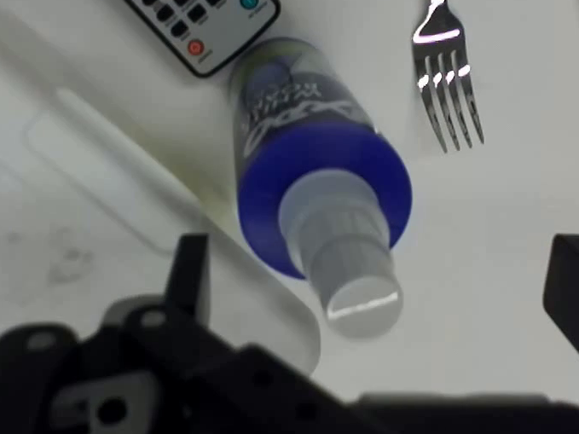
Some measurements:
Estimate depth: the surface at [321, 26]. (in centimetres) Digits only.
28.9
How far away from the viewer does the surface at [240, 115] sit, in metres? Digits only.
0.249
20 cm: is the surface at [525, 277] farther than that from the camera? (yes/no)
yes
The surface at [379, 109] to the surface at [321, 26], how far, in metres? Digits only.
0.051
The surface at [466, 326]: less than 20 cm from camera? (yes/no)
no
